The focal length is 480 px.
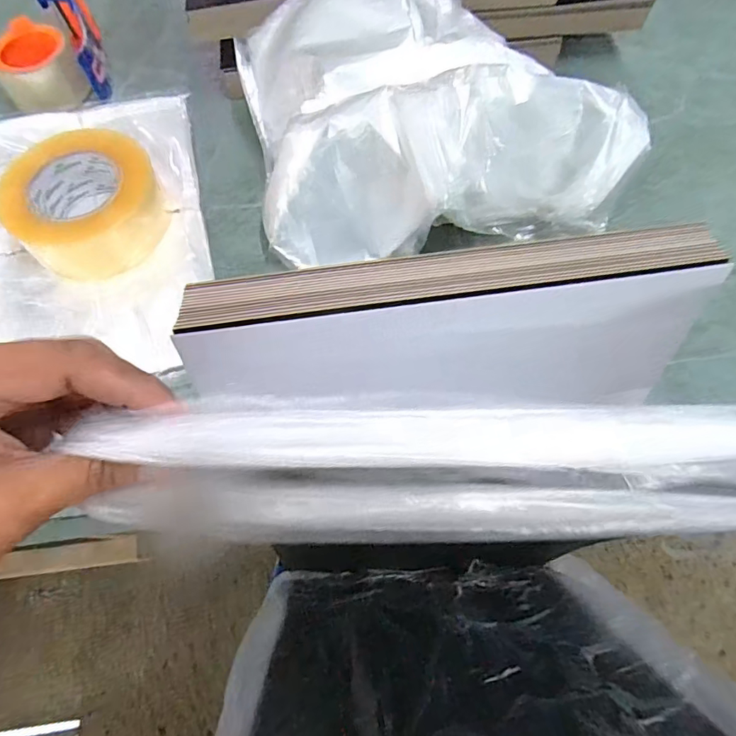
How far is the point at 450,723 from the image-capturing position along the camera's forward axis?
10.72 inches

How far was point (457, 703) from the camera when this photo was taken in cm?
28.8

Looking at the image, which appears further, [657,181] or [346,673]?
[657,181]

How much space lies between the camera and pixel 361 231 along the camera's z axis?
1.372ft

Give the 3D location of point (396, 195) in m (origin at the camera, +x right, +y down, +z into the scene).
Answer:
(0.023, -0.141, 0.389)

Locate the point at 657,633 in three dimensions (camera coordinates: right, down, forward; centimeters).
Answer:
(19.1, 17.5, 32.1)

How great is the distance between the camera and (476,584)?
17.18 inches

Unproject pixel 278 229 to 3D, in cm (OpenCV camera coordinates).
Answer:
(-8.1, -12.4, 42.5)

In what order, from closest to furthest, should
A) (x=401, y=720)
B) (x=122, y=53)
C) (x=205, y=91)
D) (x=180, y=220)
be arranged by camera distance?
(x=401, y=720) < (x=180, y=220) < (x=205, y=91) < (x=122, y=53)

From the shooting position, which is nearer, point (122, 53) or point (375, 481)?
point (375, 481)

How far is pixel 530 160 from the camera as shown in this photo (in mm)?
404

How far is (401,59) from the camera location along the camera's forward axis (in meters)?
0.392

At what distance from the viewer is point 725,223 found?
467mm

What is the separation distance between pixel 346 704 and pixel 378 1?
51.9 centimetres

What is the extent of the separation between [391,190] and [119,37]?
0.491 meters

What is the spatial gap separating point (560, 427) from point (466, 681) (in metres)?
0.228

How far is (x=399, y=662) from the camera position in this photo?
0.329 metres

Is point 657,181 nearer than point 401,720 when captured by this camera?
No

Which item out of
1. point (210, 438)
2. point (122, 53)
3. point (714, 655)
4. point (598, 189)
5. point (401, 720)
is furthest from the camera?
point (714, 655)

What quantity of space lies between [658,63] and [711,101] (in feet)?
0.258

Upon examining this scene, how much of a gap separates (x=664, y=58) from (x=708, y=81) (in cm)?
5.7

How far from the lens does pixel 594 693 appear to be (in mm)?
274

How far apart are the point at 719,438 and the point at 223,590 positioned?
1.254ft
